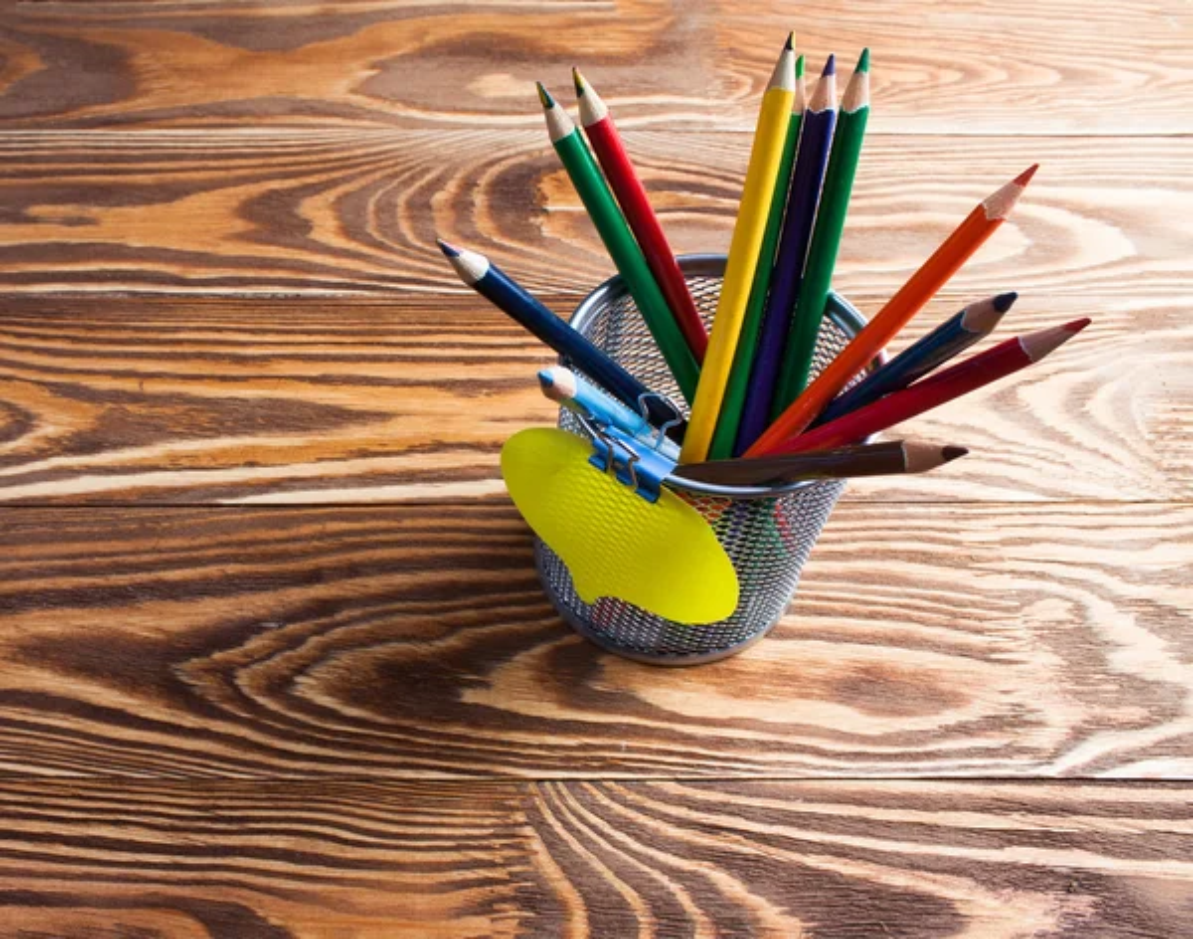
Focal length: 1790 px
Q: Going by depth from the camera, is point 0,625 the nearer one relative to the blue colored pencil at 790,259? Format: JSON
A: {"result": false}
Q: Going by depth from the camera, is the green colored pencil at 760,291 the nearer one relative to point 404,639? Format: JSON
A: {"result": true}
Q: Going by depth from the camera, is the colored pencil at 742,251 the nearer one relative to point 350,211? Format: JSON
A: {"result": true}
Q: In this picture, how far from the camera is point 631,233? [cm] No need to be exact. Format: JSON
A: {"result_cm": 44}
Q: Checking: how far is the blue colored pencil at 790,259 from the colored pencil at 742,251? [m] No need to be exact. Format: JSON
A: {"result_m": 0.02}
